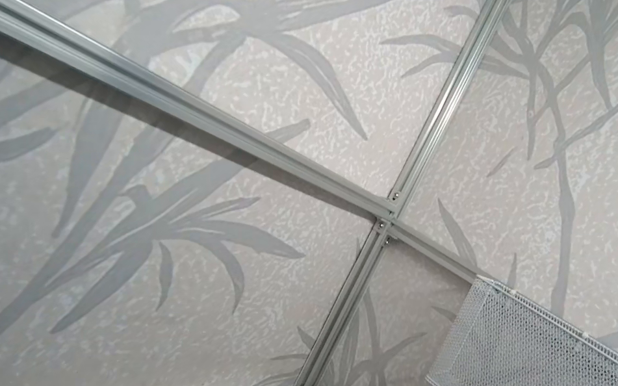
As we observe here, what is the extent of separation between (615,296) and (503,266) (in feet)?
0.617

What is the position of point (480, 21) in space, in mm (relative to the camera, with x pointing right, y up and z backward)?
(343, 319, -848)

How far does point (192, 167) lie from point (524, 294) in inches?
21.56

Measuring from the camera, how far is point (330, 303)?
89.9cm

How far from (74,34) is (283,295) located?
1.586 ft

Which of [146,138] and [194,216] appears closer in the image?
[146,138]

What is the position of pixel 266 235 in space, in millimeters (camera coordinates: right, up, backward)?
(-60, -67, -735)

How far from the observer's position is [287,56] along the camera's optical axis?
64.0 cm

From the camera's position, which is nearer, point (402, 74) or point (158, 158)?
point (158, 158)

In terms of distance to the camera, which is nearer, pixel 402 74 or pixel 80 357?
pixel 80 357

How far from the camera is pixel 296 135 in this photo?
0.698 m

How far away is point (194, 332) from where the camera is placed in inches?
28.10

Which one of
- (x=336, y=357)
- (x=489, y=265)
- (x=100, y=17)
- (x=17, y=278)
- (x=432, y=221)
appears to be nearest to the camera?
(x=100, y=17)

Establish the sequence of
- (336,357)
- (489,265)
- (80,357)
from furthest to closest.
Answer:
(336,357) → (489,265) → (80,357)

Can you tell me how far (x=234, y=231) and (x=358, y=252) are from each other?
0.291m

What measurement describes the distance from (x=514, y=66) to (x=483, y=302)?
438 mm

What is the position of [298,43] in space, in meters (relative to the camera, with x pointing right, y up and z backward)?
(-0.006, 0.189, -0.642)

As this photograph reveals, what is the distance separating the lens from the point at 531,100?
763mm

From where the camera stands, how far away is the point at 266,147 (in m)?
0.628

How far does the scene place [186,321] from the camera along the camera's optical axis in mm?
698

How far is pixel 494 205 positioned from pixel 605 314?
0.862ft

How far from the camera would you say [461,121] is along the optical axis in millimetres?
850

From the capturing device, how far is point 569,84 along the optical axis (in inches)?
28.40
